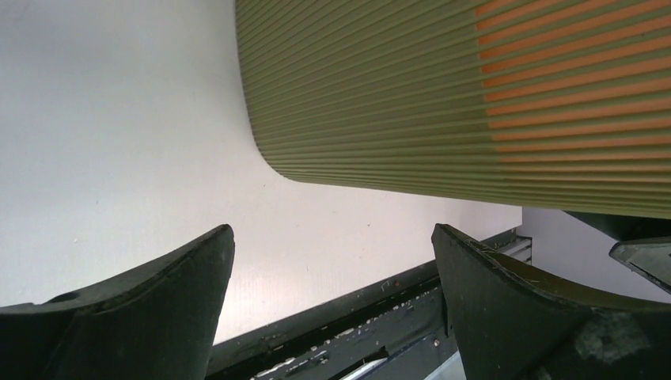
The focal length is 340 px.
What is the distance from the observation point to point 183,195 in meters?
0.247

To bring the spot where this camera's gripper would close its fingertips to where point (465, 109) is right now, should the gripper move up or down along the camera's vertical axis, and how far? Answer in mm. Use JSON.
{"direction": "up", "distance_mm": 52}

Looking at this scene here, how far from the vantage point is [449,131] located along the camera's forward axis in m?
0.154

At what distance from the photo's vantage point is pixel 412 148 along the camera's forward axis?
0.173m

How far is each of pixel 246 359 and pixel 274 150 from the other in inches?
7.12

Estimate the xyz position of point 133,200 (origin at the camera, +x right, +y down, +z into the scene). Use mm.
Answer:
(-135, 6, 224)

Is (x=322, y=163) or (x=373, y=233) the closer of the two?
(x=322, y=163)

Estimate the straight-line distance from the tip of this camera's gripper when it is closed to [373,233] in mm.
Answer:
254

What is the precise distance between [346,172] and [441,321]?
372mm

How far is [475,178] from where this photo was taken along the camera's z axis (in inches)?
6.40

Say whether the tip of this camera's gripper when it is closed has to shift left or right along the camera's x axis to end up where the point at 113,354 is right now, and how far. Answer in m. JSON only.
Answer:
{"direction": "left", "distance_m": 0.044}

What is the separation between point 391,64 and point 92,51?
0.184m

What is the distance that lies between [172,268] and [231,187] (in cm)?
18.4

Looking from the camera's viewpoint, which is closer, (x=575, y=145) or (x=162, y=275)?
(x=162, y=275)

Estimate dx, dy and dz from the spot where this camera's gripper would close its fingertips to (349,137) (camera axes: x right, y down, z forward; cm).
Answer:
(0.9, -5.0, 5.2)

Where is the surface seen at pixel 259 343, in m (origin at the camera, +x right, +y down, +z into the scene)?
(-0.069, 0.134, 0.298)

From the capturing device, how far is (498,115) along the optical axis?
13.6cm

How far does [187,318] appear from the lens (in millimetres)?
102

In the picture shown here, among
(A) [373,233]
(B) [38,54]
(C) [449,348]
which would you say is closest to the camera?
(B) [38,54]

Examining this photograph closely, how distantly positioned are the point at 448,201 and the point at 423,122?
38.4 centimetres

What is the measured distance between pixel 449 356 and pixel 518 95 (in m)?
0.500

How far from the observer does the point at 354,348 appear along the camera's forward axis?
37.4 centimetres

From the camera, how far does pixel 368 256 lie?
0.391m

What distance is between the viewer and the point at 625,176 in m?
0.122

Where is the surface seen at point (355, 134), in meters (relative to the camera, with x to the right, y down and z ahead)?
(0.011, -0.033, 0.195)

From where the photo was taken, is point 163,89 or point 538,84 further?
point 163,89

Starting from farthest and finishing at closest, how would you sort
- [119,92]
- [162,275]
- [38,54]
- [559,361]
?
[119,92] > [38,54] > [162,275] > [559,361]
